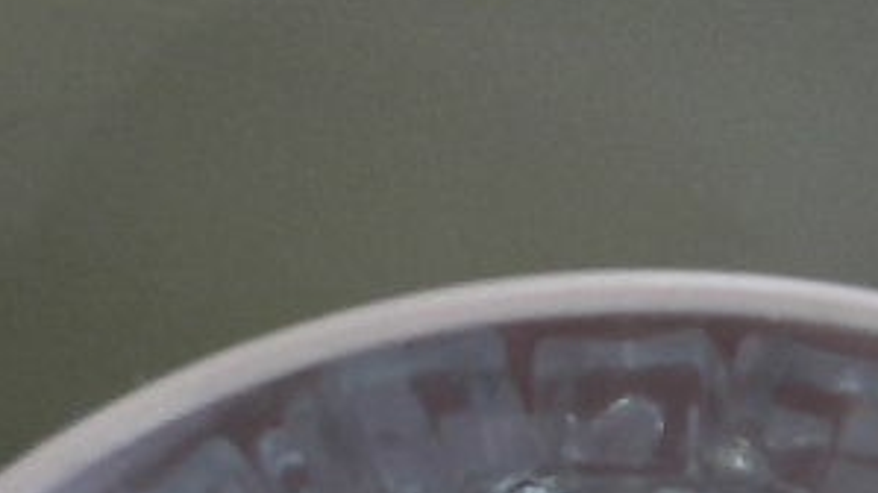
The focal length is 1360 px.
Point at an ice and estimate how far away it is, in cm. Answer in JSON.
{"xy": [623, 406], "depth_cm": 17.4}
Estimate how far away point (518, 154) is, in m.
0.212
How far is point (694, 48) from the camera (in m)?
0.209
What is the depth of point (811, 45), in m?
0.209
